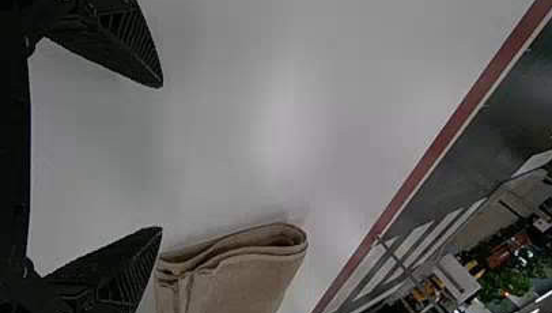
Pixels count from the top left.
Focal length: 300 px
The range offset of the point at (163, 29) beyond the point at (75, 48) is 2 inches.
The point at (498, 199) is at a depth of 220 inches.
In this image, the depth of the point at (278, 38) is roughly 9 inches.
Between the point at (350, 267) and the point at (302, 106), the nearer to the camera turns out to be the point at (302, 106).
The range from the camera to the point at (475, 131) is 115 inches.
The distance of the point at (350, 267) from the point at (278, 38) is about 159 inches.
